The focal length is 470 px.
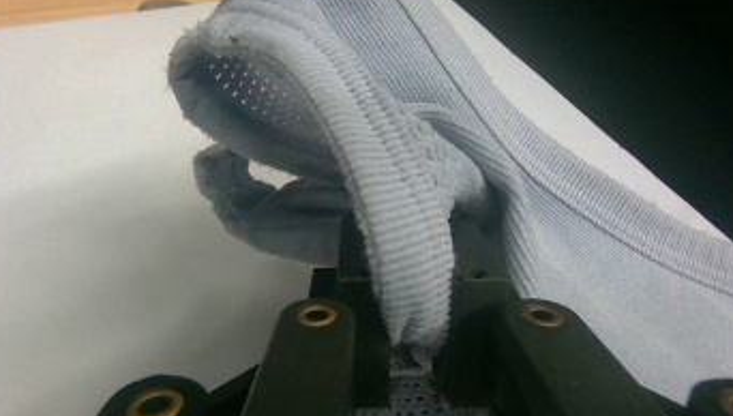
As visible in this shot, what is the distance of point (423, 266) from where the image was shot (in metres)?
0.080

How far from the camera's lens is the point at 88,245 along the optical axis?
0.191 meters

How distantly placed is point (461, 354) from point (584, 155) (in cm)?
33.5

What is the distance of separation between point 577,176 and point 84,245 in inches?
7.36

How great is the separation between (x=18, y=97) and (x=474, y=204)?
0.757 ft

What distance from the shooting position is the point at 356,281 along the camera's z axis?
82 millimetres

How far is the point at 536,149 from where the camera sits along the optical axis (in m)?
0.119

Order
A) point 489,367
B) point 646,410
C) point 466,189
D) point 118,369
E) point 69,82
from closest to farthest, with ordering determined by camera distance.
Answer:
point 646,410 < point 489,367 < point 466,189 < point 118,369 < point 69,82

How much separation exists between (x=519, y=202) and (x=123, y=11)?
12.41 inches

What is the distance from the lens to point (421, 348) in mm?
85

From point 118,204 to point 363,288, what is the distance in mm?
168

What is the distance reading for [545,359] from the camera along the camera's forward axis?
62 millimetres

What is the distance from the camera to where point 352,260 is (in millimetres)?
88

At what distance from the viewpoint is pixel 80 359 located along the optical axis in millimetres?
165

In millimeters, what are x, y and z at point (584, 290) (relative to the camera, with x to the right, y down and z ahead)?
(57, 22, 122)

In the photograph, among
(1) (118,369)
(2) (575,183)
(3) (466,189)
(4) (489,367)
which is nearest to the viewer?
(4) (489,367)

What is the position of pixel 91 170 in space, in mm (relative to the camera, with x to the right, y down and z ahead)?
(-127, -17, 212)

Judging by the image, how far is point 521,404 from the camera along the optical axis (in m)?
0.068

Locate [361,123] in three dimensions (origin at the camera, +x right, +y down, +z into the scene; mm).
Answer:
(-1, -15, 82)

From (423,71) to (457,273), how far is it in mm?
49

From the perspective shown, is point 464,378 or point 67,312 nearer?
point 464,378

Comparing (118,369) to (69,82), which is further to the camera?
(69,82)

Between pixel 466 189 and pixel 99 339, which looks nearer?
pixel 466 189
